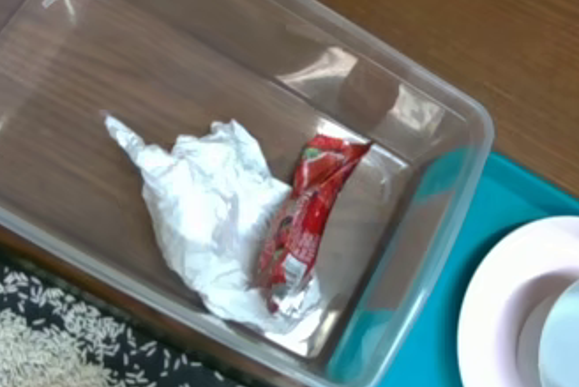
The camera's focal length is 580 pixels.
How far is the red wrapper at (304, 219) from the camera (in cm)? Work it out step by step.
Real size ≈ 3.2 cm
Opposite edges: (279, 208), (324, 228)
Size in pixels = √((324 - 279)² + (228 - 208)²) = 49 px
Depth = focal length · real size / size in pixels = 580 · 3.2 / 49 = 37.9 cm
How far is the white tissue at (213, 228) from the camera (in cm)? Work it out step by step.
Real size ≈ 8.6 cm
Opposite edges: (161, 252), (287, 196)
Size in pixels = √((287 - 161)² + (252 - 196)²) = 138 px
Depth = focal length · real size / size in pixels = 580 · 8.6 / 138 = 36.1 cm
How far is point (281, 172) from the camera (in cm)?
39.8
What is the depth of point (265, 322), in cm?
36.1
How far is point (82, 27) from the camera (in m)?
0.388
